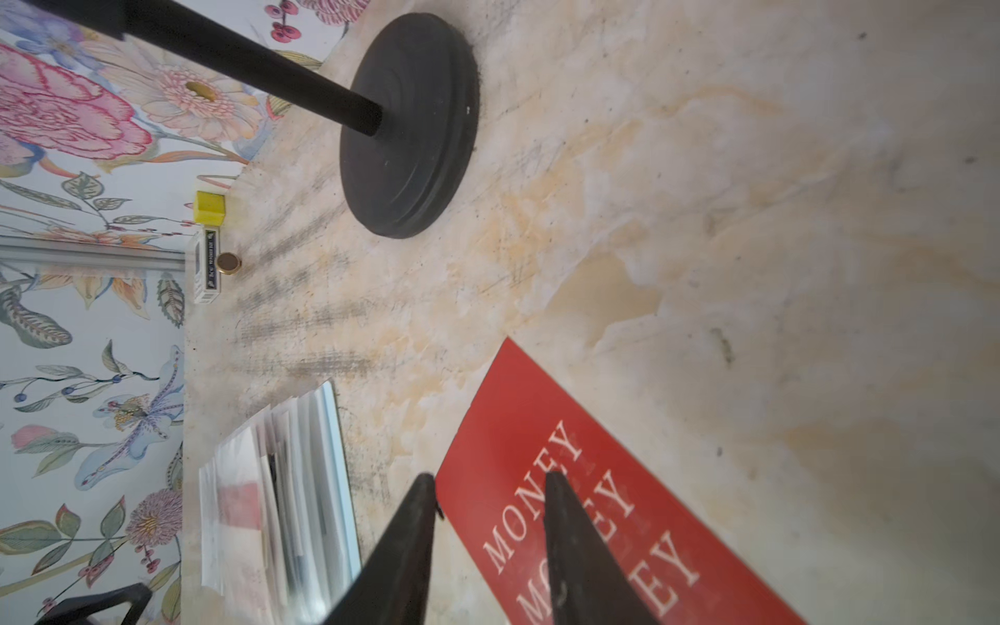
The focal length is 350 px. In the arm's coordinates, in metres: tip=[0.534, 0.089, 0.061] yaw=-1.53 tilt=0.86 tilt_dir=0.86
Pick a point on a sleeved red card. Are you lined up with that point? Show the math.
Sleeved red card: pixel (529, 433)
Going straight down, the gripper lands at: (575, 452)
Gap right in the picture ≈ -0.021 m
Gap up in the picture ≈ 0.003 m
Picture right, in the arm's axes = (cos(yaw), sin(yaw)) = (cos(-1.53), sin(-1.53)) = (0.041, -0.999)
Picture up, in the arm's axes = (-sin(yaw), cos(yaw)) = (0.999, 0.041)
Move = gap right * picture right + gap up * picture up = -0.021 * (0.041, -0.999) + 0.003 * (0.999, 0.041) = (0.002, 0.021) m
Target = tip + move = (0.534, 0.089) + (0.002, 0.021) = (0.536, 0.110) m
Length of the move = sqrt(0.002^2 + 0.021^2) = 0.021 m
Lined up (within 0.02 m)? 0.021 >= 0.02, so no
